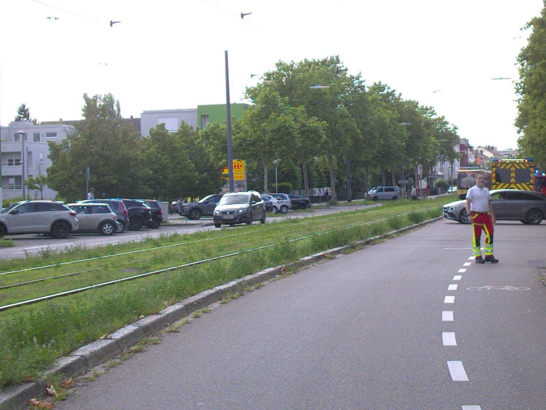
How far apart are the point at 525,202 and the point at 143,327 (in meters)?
39.0

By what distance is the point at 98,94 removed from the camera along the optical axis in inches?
3112

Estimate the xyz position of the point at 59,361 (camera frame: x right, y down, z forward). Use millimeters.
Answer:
(-1641, 1195, 9297)

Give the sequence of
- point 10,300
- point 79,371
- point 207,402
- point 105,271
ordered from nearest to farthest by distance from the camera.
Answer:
point 207,402, point 79,371, point 10,300, point 105,271

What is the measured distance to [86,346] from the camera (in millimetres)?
10574

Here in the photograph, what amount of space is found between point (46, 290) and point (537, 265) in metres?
9.45

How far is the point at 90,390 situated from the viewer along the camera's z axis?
9.21 meters

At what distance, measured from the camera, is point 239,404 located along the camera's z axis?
8.37 meters

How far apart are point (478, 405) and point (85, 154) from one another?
68.6 metres

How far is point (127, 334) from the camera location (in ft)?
37.6

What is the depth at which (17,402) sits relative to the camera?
7.88 metres

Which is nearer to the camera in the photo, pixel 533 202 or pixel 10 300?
pixel 10 300

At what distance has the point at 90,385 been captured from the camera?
9.22 m

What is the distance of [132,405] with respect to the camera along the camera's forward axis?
8.45 metres

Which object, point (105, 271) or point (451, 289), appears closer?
point (451, 289)

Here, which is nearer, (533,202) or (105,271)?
(105,271)

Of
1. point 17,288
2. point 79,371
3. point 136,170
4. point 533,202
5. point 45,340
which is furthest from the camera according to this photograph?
point 136,170

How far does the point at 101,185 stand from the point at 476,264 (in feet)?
183

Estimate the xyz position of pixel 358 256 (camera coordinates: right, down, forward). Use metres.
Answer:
(1.81, 1.08, 25.60)

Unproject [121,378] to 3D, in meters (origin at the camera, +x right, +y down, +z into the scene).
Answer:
(-1.21, 1.37, 9.62)

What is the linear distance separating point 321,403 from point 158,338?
3.94 m

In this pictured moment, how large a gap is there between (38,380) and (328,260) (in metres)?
15.7

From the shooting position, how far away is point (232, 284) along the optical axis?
55.3 ft
